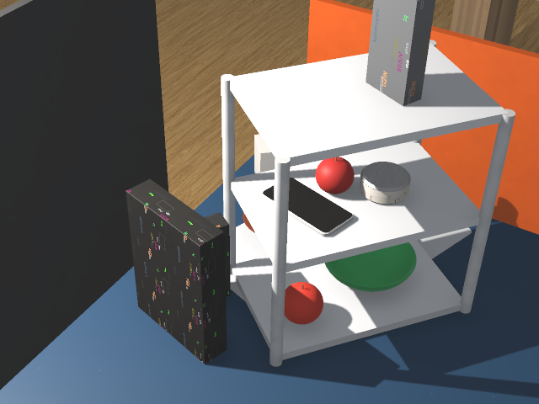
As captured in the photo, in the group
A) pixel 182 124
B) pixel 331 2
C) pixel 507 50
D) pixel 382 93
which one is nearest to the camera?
pixel 382 93

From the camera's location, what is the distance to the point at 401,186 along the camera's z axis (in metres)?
1.423

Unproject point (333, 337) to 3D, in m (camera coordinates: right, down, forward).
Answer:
(0.111, 0.234, 1.471)

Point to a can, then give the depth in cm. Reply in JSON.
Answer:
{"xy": [385, 183], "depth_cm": 142.9}

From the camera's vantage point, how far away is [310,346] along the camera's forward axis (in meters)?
1.455

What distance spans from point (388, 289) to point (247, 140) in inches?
79.97

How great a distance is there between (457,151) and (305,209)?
674 mm

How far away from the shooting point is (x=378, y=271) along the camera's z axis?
1.600 metres

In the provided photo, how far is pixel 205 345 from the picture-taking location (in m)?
1.414

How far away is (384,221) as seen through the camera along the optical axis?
1.403 meters

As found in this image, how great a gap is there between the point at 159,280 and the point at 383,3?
0.578m

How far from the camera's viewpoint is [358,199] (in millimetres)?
1450

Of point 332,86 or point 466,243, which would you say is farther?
point 466,243

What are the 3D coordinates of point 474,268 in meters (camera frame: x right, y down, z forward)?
(0.355, 0.114, 1.477)

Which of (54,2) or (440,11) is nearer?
(54,2)

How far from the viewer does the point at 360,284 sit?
1572 millimetres

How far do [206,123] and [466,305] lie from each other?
2208 millimetres

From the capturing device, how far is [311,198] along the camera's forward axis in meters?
1.436
